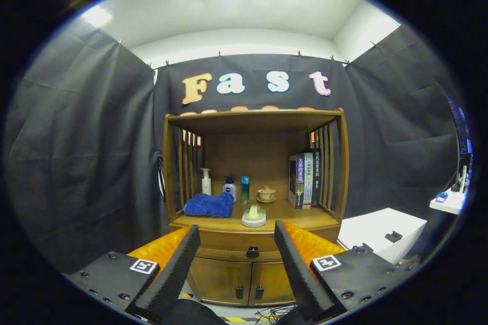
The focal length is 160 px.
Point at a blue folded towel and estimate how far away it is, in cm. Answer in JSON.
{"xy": [209, 205], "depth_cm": 54.7}
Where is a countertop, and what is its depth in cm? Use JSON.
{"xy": [302, 218], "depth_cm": 50.8}
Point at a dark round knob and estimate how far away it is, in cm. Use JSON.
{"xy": [253, 252], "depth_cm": 39.9}
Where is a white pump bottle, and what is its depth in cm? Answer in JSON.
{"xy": [206, 182], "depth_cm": 75.7}
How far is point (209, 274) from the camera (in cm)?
43.3
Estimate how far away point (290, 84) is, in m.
1.29
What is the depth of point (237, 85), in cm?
136.4
